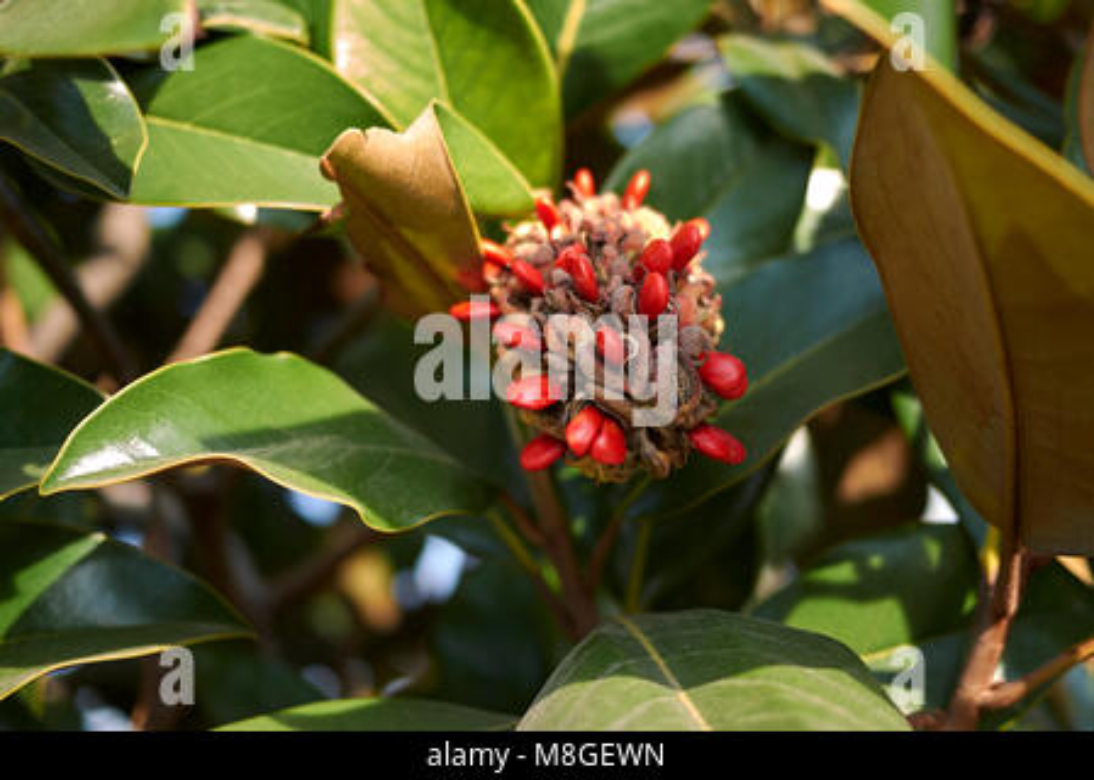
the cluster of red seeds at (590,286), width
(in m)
0.057 metres

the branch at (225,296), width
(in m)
0.013 metres

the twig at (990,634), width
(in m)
0.007 metres

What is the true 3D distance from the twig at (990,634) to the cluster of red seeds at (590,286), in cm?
14.2 centimetres

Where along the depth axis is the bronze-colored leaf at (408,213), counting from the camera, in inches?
17.2 inches

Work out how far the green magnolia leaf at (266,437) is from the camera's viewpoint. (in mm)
442 millimetres

